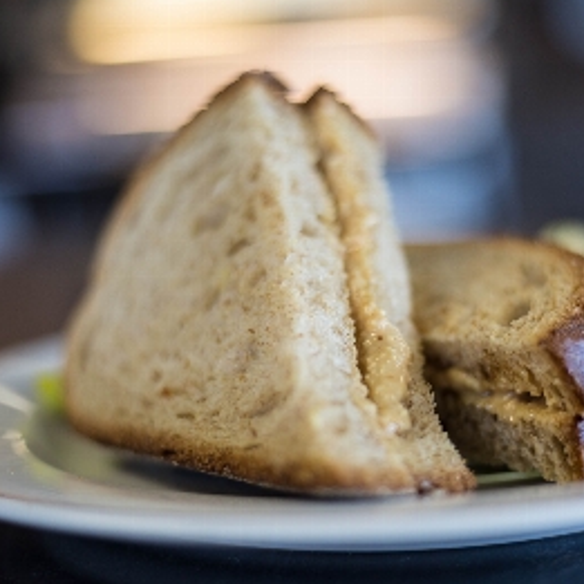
between the point at [325, 560] and the point at [189, 137] which is further from camera
The point at [189, 137]
How distant is the point at [354, 435] from the stacked sandwich wedge seen at [262, 307]? I need it in metres.
0.046 metres
Need depth of the stacked sandwich wedge seen at [262, 307] from the camera. I need it in metres.
0.329 metres
how far away is the point at [336, 430] from the camera in this shot
I need it in metres.
0.298 metres
What distance is the point at [354, 435] from the camera at? I need it in metres.
0.299 metres
Quick check: how far is the point at [325, 560] from the point at [189, 137]? I need it in metres.
0.146 metres
